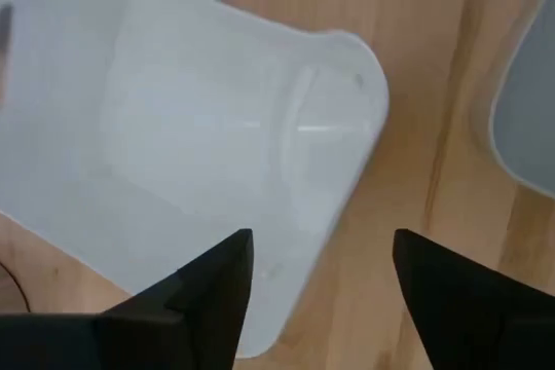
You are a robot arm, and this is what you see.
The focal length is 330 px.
the white basket at x=211, y=134 lateral side = left
the white basket at x=211, y=134 range from camera (centimeters) = 23.5
